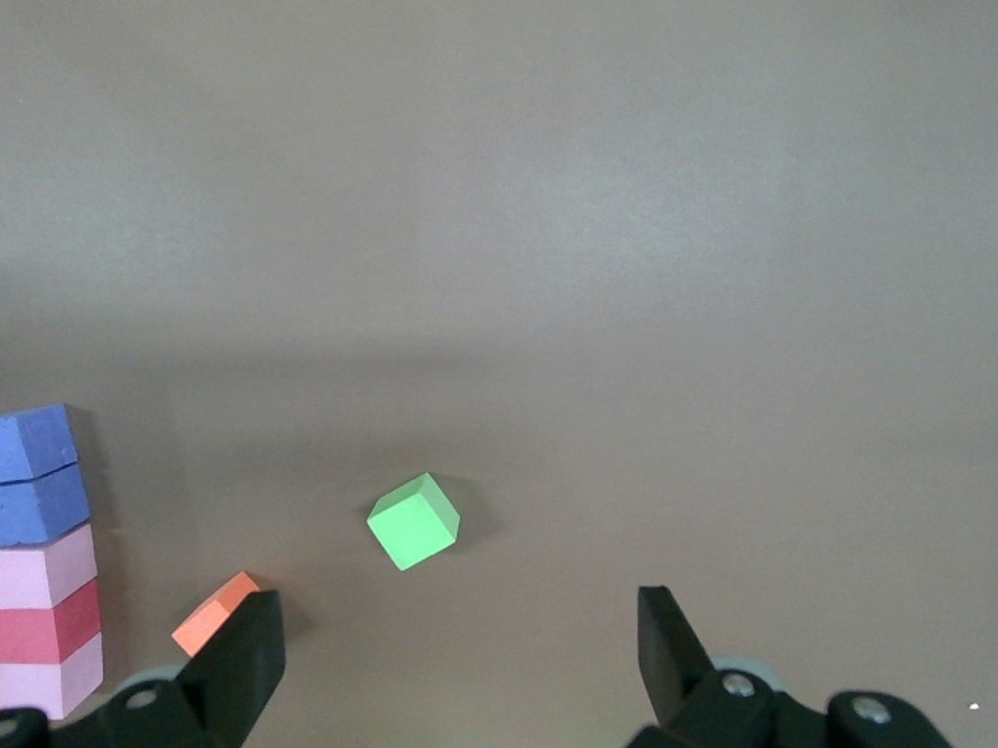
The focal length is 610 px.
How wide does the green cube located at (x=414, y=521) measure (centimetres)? 7.4
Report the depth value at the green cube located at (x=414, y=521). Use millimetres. 553
